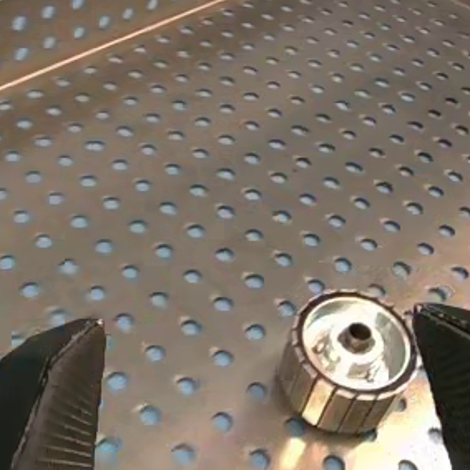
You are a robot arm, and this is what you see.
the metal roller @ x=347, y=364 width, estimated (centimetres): 3
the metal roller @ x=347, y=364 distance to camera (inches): 7
